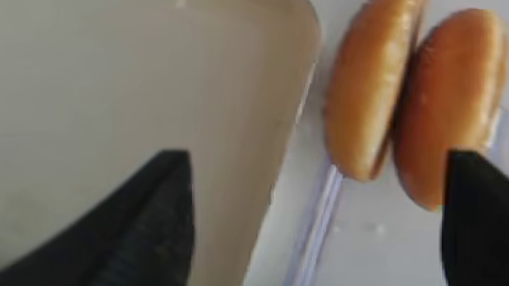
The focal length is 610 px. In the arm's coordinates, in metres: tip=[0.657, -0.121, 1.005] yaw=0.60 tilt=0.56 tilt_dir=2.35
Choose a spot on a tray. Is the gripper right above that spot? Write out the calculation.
Tray: at (81, 48)
Where the gripper would land: (351, 180)
Offset right in the image ≈ -0.156 m
Offset up in the image ≈ 0.071 m
Image right, in the arm's axes = (cos(yaw), sin(yaw)) = (cos(0.60), sin(0.60)) = (0.825, 0.565)
Image up, in the arm's axes = (-sin(yaw), cos(yaw)) = (-0.565, 0.825)
Move = offset right × image right + offset up × image up = -0.156 × (0.825, 0.565) + 0.071 × (-0.565, 0.825) = (-0.169, -0.030) m
New position = tip + move = (0.657, -0.121) + (-0.169, -0.030) = (0.488, -0.151) m
Distance to move = √((-0.169)² + (-0.030)²) = 0.172 m
Lined up (within 0.02 m)? 0.172 ≥ 0.02, so no
